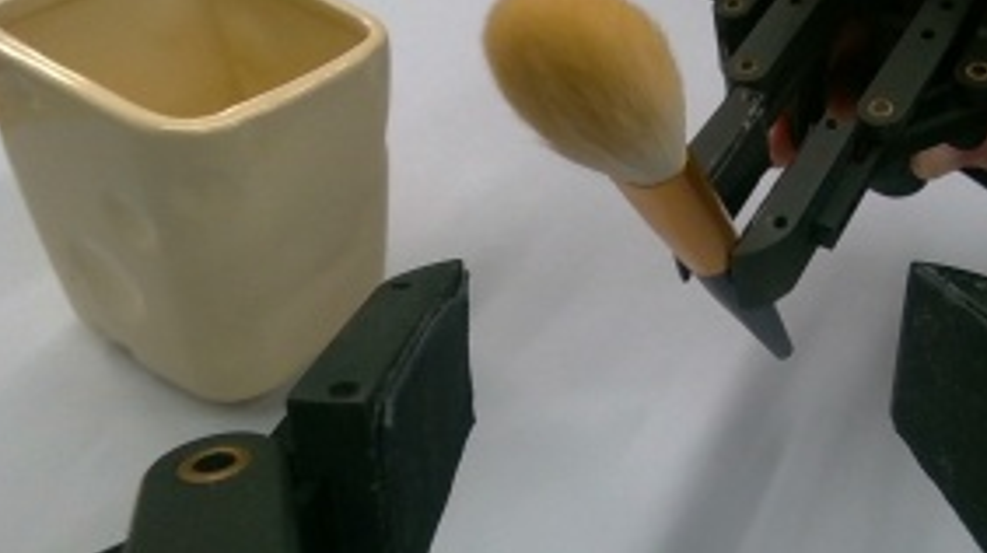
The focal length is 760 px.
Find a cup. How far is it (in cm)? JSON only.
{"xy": [183, 75], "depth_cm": 24.7}
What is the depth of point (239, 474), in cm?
6.8
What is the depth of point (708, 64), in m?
0.49
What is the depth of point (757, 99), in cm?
18.0
